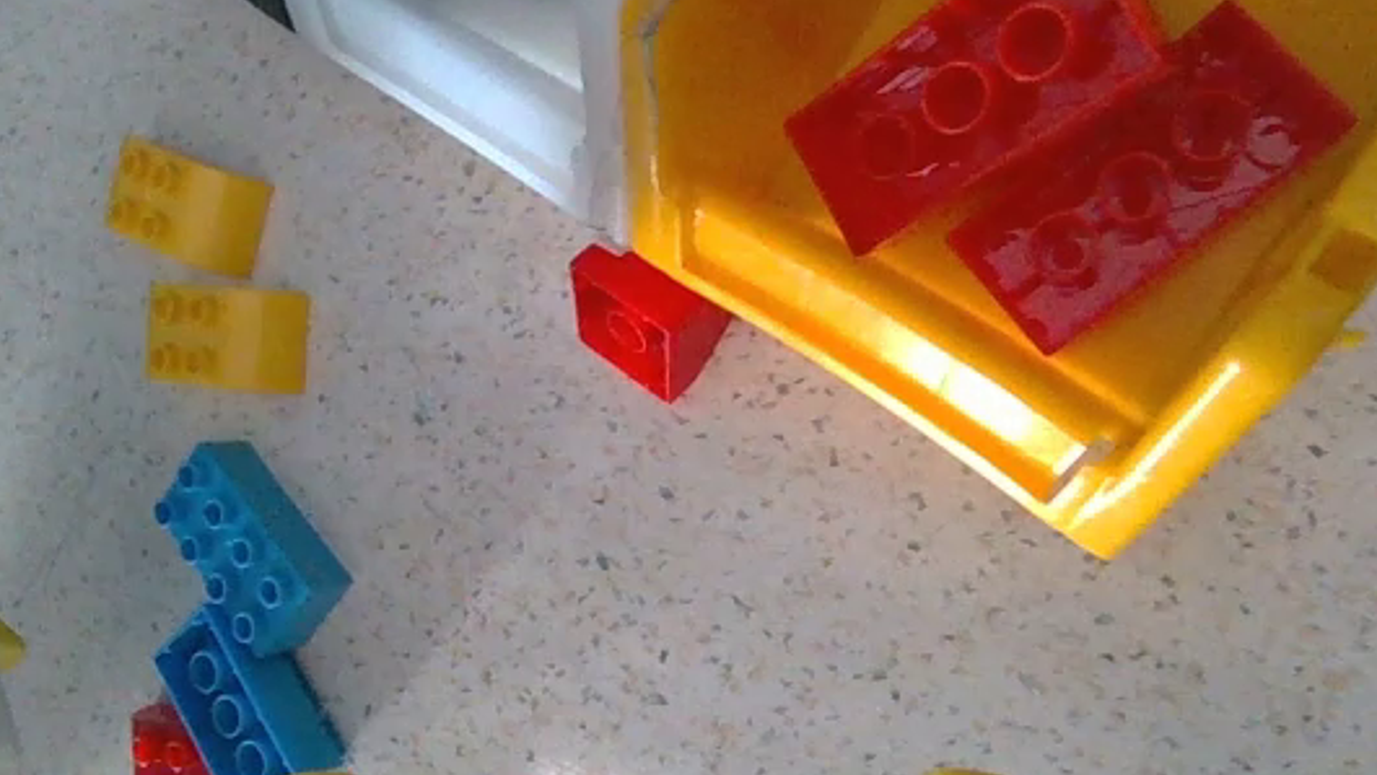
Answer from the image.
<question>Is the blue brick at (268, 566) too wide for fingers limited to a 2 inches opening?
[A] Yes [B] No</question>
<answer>[B] No</answer>
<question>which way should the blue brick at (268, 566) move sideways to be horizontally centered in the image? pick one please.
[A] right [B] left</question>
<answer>[A] right</answer>
